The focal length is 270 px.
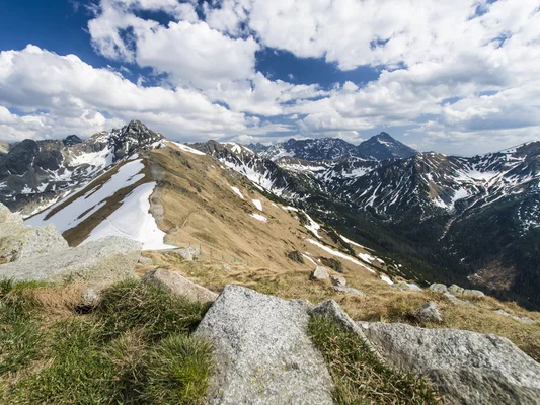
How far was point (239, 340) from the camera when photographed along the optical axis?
5851mm

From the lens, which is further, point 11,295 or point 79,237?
point 79,237

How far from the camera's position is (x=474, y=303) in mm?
16936

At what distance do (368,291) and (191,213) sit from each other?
61.5m

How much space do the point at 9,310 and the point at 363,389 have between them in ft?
26.9

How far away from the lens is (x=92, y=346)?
18.8ft

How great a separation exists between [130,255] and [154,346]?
8071 mm

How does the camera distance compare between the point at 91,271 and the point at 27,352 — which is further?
the point at 91,271

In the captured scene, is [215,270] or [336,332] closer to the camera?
[336,332]

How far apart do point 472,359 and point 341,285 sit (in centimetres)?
1429

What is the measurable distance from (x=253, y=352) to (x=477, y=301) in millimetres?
18404

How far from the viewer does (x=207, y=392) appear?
476 cm

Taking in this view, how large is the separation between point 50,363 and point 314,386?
5413 millimetres

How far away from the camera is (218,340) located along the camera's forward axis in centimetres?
585

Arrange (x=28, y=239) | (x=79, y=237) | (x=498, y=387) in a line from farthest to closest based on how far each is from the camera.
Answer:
1. (x=79, y=237)
2. (x=28, y=239)
3. (x=498, y=387)

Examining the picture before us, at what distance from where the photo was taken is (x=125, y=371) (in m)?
5.11

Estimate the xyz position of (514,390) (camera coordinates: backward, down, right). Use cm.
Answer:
(-512, 349, 450)

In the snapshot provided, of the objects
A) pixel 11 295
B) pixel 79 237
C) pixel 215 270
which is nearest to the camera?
pixel 11 295

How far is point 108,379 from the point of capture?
16.3 feet

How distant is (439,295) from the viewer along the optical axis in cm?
1451

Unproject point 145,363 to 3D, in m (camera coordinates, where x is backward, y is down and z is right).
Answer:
(-4.94, 3.07, -2.37)

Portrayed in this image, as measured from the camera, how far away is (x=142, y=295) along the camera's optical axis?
7049 mm

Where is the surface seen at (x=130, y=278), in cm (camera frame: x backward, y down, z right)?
(-820, 242, -441)
